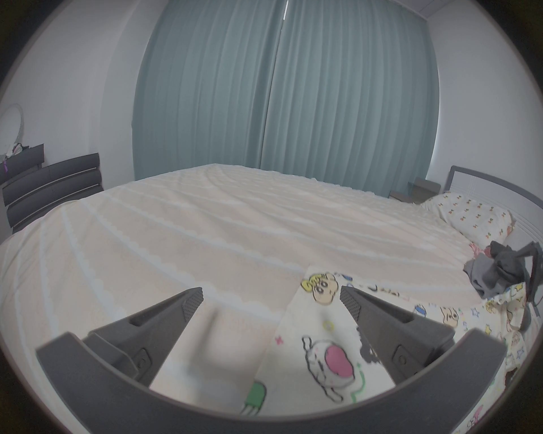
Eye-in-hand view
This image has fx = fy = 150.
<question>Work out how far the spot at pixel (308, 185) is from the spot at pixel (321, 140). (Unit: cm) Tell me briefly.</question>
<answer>Looks like 66.5 centimetres.</answer>
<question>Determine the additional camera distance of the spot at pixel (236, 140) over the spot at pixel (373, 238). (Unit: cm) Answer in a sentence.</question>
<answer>My estimate is 88.3 centimetres.</answer>
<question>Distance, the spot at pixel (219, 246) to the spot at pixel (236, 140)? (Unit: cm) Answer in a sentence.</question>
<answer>That's roughly 122.2 centimetres.</answer>
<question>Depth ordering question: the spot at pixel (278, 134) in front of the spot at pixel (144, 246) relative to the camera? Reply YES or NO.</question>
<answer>NO.</answer>
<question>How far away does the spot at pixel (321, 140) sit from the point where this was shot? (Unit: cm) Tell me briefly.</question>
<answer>109.7 centimetres, roughly.</answer>
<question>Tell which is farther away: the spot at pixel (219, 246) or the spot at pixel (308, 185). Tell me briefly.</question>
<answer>the spot at pixel (308, 185)</answer>
